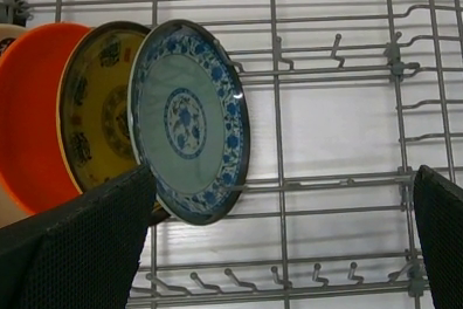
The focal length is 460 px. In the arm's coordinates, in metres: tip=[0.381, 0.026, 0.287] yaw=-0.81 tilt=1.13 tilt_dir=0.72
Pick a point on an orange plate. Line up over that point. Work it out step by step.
Orange plate: pixel (20, 108)
Going straight down, the gripper lands at: (267, 213)
Error right in the picture ≈ -0.164 m
Error up in the picture ≈ 0.060 m
Picture right, in the arm's axes = (cos(yaw), sin(yaw)) = (cos(-0.81), sin(-0.81)) = (0.689, -0.724)
Picture up, in the arm's axes = (-sin(yaw), cos(yaw)) = (0.724, 0.689)
Move = error right × picture right + error up × picture up = -0.164 × (0.689, -0.724) + 0.060 × (0.724, 0.689) = (-0.070, 0.160) m
Target = tip + move = (0.381, 0.026) + (-0.070, 0.160) = (0.311, 0.186) m
Distance to move = √((-0.070)² + 0.160²) = 0.175 m
Lined up to begin with (within 0.02 m)? 0.175 ≥ 0.02, so no
